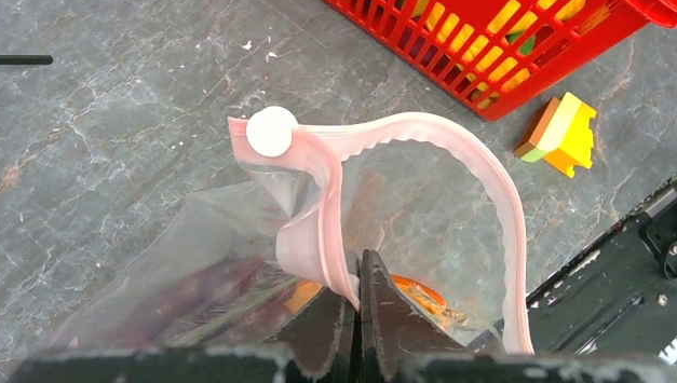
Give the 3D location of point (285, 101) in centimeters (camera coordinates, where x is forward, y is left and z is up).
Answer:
(44.9, 5.0, 8.5)

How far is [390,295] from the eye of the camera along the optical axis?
10.6 centimetres

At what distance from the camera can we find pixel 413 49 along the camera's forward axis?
44.8 cm

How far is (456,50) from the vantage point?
409 millimetres

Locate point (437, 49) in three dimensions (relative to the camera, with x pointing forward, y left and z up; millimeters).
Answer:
(432, -93, 133)

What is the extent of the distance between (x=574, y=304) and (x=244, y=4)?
0.438 meters

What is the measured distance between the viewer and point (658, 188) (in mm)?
486

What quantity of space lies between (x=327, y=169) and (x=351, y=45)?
362mm

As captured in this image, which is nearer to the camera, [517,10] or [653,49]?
[517,10]

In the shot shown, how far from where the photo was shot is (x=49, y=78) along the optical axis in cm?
42.3

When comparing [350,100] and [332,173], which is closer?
[332,173]

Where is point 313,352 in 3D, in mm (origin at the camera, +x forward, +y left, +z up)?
(75, 4, -26)

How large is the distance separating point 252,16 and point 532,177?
1.067 feet

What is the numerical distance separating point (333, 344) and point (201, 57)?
1.381ft

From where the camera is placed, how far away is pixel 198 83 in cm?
44.2

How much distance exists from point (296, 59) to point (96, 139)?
0.194m

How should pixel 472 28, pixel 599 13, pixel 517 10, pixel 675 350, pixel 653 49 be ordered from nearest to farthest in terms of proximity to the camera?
pixel 599 13 → pixel 517 10 → pixel 472 28 → pixel 675 350 → pixel 653 49

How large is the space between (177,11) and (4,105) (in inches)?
6.69

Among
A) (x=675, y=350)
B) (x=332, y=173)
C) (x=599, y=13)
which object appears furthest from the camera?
(x=675, y=350)

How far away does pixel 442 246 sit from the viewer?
0.428m

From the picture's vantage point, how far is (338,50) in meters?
0.475

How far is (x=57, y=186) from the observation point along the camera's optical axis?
396mm
